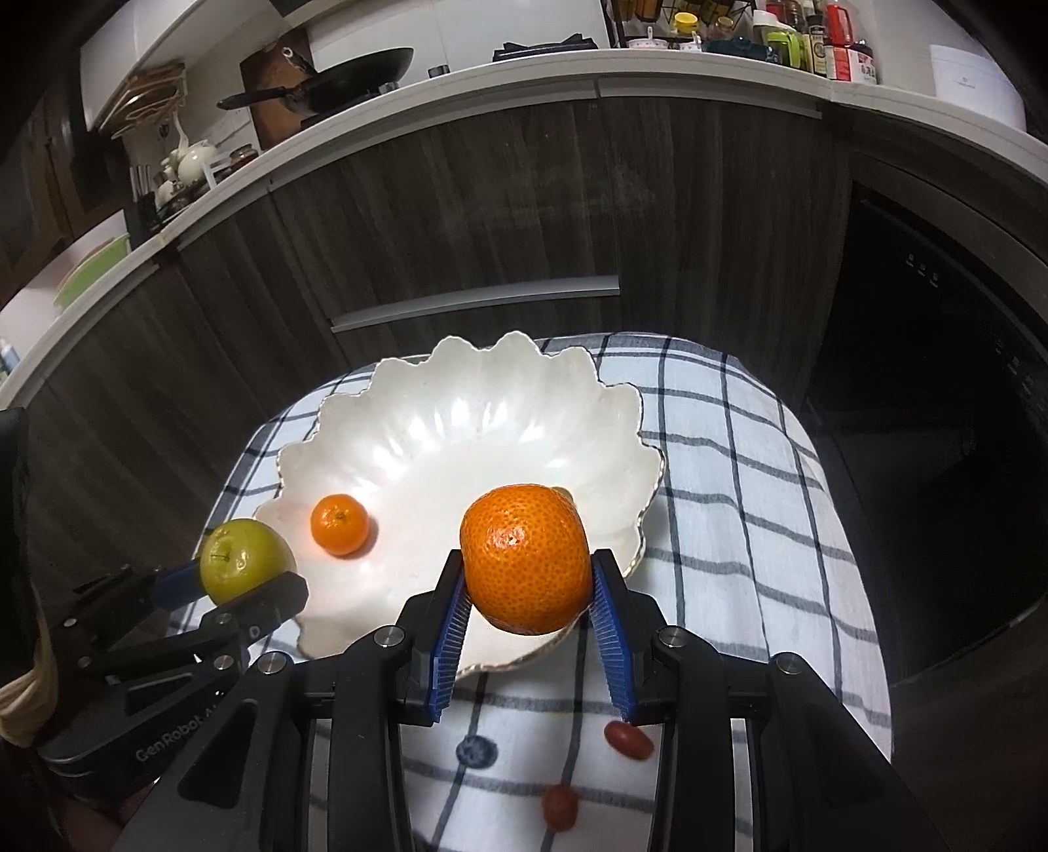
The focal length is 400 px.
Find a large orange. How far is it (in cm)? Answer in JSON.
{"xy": [527, 557], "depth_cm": 9.8}
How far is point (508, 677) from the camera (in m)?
0.216
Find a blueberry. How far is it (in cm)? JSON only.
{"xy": [476, 750], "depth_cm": 17.6}
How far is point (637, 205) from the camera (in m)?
0.527
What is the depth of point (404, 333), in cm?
75.7
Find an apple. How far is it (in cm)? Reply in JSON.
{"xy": [243, 558], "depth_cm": 13.4}
